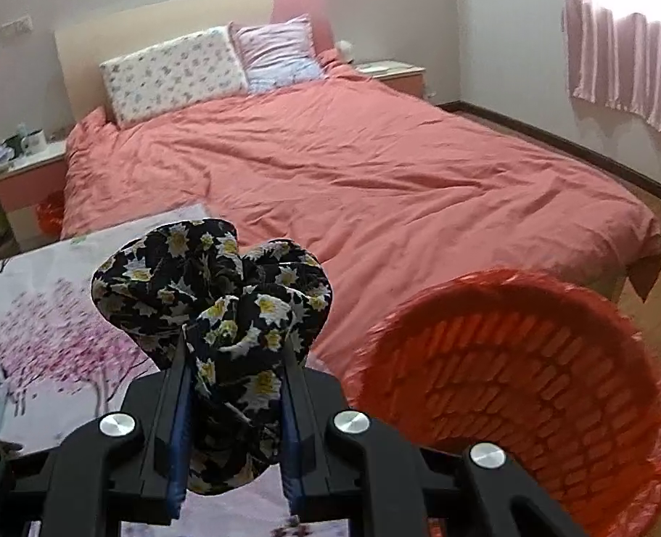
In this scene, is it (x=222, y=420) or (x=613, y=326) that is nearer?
(x=222, y=420)

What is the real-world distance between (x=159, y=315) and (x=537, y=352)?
40.4 cm

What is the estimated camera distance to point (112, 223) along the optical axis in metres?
1.09

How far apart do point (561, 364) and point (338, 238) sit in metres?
0.62

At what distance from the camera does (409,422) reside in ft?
1.46

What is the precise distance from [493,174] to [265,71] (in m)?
1.39

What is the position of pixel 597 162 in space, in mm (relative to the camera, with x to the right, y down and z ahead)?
(1605, -560, 2248)

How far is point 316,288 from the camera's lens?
0.12 m

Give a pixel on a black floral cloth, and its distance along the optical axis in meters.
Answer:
[215, 293], 0.116 meters

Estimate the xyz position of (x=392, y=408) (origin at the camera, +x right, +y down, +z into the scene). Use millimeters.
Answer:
(62, 133, 412)

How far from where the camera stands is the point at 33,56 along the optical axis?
66.62 inches

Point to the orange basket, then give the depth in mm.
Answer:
(527, 380), 431 mm

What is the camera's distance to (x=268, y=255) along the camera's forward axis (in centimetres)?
12.6

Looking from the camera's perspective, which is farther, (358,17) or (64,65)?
(358,17)

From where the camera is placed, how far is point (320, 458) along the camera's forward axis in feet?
0.24

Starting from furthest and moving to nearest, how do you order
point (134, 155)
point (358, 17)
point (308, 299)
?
point (358, 17)
point (134, 155)
point (308, 299)

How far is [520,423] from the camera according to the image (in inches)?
17.84

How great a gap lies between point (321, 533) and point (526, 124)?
2.95m

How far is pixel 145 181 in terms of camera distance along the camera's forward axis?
127.3 cm
